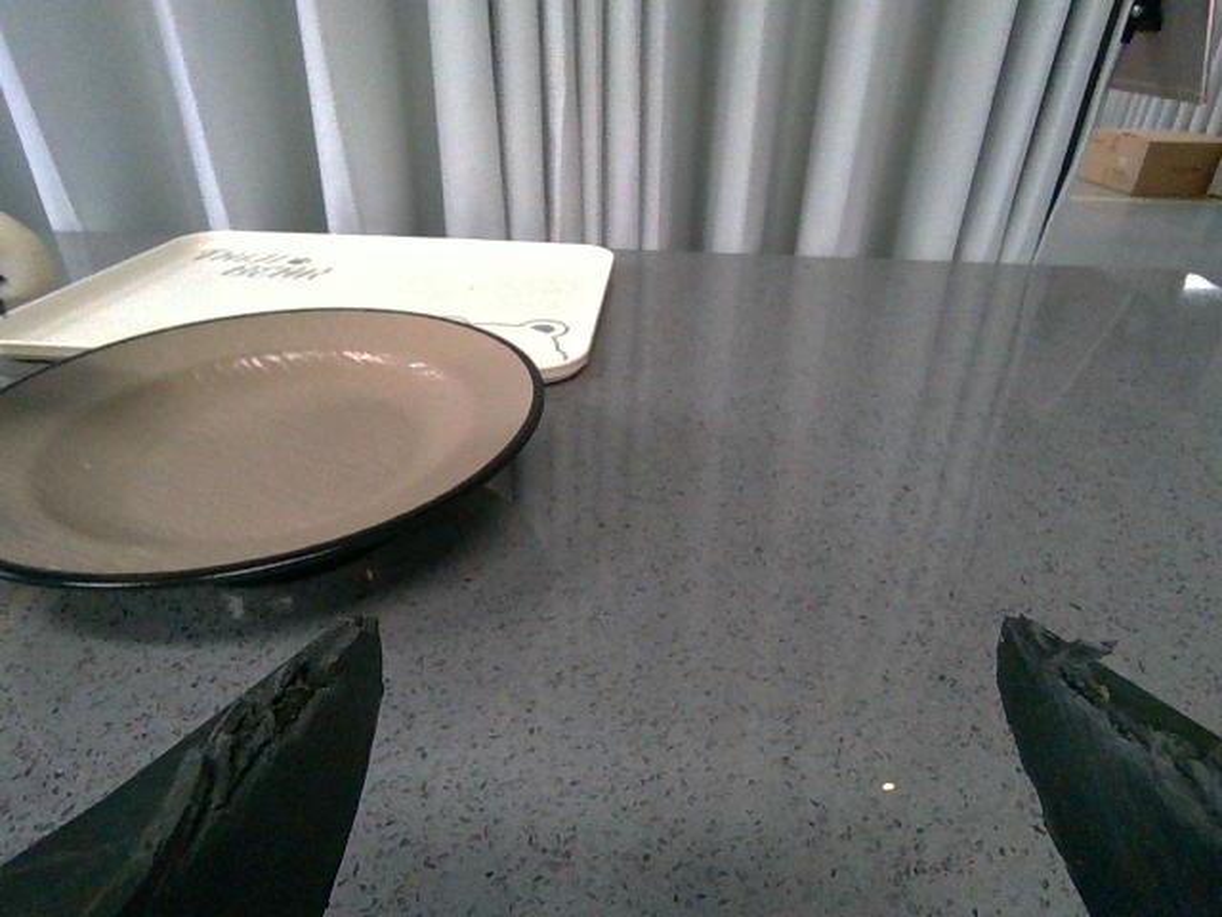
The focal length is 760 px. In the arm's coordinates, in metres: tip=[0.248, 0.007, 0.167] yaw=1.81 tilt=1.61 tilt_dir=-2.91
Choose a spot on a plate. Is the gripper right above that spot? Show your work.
Plate: pixel (249, 447)
Spot straight below the gripper: below the picture
Offset right in the picture ≈ -0.170 m
Offset up in the picture ≈ 0.220 m
Picture right, in the arm's axes = (cos(yaw), sin(yaw)) = (cos(1.81), sin(1.81)) = (-0.237, 0.972)
Picture up, in the arm's axes = (-sin(yaw), cos(yaw)) = (-0.972, -0.237)
Move = offset right × picture right + offset up × picture up = -0.170 × (-0.237, 0.972) + 0.220 × (-0.972, -0.237) = (-0.174, -0.217) m
Goal = tip + move = (0.248, 0.007) + (-0.174, -0.217) = (0.074, -0.210) m
Distance to move = √((-0.174)² + (-0.217)²) = 0.278 m
Lined up (within 0.02 m)? 0.278 ≥ 0.02, so no
